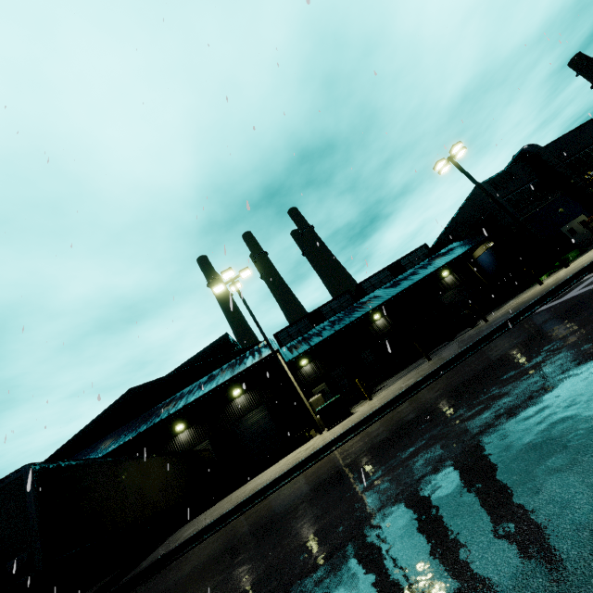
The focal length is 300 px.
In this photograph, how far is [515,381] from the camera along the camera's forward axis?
16.8 feet

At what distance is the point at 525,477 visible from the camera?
2584mm

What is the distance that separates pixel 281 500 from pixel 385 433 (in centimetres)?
323

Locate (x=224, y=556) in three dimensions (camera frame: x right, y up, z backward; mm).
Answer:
(-1471, -5324, -6074)

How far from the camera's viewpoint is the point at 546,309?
10.1 metres

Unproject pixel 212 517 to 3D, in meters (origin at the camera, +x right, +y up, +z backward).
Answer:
(-2.97, -7.83, -10.50)

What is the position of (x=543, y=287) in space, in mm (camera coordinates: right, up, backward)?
(12173, 434, -14617)

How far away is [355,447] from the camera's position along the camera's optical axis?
8.23m

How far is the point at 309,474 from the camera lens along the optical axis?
8.59m

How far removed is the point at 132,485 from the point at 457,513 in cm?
1441

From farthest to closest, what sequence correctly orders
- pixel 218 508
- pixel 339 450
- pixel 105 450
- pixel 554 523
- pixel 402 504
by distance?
1. pixel 105 450
2. pixel 218 508
3. pixel 339 450
4. pixel 402 504
5. pixel 554 523

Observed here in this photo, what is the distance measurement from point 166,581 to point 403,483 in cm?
706

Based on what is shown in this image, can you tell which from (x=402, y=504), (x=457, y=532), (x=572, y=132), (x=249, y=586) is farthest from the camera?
(x=572, y=132)

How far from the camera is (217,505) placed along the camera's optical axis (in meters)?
13.4

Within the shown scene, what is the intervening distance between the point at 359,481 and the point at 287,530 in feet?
4.91

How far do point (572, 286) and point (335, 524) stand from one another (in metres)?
12.7

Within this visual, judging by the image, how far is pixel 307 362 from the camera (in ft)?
101

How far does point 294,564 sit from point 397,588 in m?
2.05

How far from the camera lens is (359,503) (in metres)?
4.31

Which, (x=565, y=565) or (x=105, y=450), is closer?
(x=565, y=565)

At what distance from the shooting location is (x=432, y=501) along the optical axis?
3.15 metres

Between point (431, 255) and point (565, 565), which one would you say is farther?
point (431, 255)
